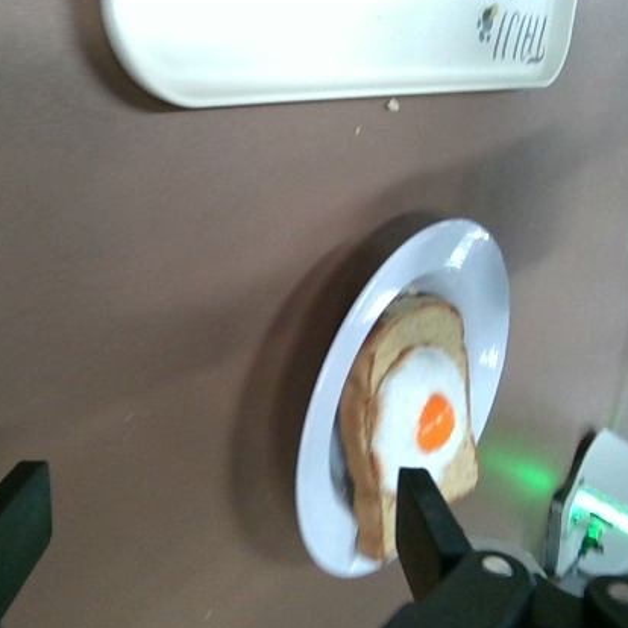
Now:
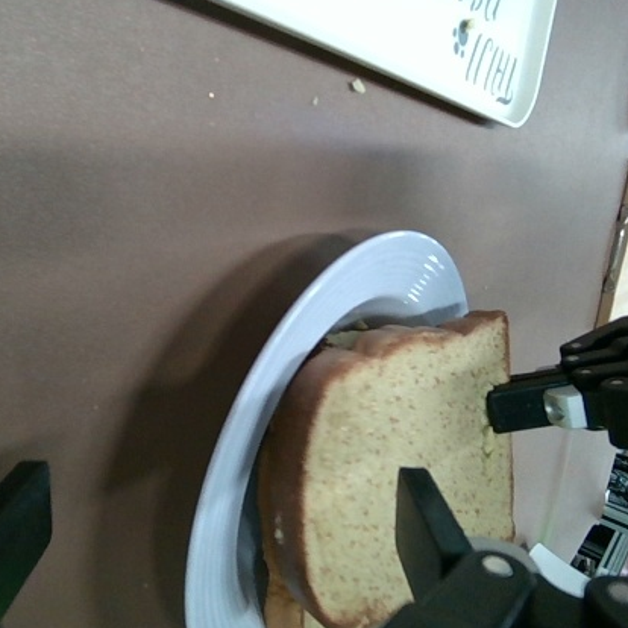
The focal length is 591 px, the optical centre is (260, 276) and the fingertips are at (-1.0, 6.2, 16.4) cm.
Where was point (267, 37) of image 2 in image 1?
[306, 102]
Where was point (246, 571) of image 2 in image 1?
[338, 478]
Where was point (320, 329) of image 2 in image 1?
[378, 311]
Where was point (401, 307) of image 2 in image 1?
[447, 276]
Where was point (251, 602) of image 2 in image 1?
[343, 501]
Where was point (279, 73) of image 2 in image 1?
[325, 123]
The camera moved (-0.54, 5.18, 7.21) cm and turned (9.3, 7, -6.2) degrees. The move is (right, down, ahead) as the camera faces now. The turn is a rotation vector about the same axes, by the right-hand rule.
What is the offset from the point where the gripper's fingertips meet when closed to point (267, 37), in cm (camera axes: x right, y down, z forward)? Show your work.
Same point in image 1: (306, 102)
Lens distortion: small
Corrected for the turn = (306, 102) rotated by (-9.3, -7, 6.2) degrees = (246, 205)
Disparity in y = 205 - 37 = 168 px
Pixels from centre = 205 - 276 = -71 px
Depth = (focal length * move down - pixels from centre * move ahead) / disparity = (591 * 5.18 - (-71) * 7.21) / 168 = (3061.38 - (-511.91)) / 168 = 3573.29 / 168 = 21.3 cm
Right of the camera = (x - centre x) * depth / focal length = (267 - 260) * 21.3 / 591 = 0.3 cm
Down from the camera = (y - centre y) * depth / focal length = (37 - 276) * 21.3 / 591 = -8.6 cm
From the fingertips = (right, down, depth) - fingertips = (0.3, -8.6, 21.3) - (-1.0, 6.2, 16.4) = (1.3, -14.8, 4.9) cm
If I closed now, would that point be between the fingertips? no
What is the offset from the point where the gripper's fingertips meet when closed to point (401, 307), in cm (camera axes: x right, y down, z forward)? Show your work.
Same point in image 1: (447, 276)
Lens distortion: small
Corrected for the turn = (447, 276) rotated by (-9.3, -7, 6.2) degrees = (366, 387)
Disparity in y = 387 - 307 = 80 px
Pixels from centre = 387 - 276 = 111 px
Depth = (focal length * move down - pixels from centre * move ahead) / disparity = (591 * 5.18 - 111 * 7.21) / 80 = (3061.38 - 800.31) / 80 = 2261.07 / 80 = 28.3 cm
Right of the camera = (x - centre x) * depth / focal length = (401 - 260) * 28.3 / 591 = 6.8 cm
Down from the camera = (y - centre y) * depth / focal length = (307 - 276) * 28.3 / 591 = 1.5 cm
From the fingertips = (right, down, depth) - fingertips = (6.8, 1.5, 28.3) - (-1.0, 6.2, 16.4) = (7.8, -4.7, 11.9) cm
If I closed now, would that point be between the fingertips? no
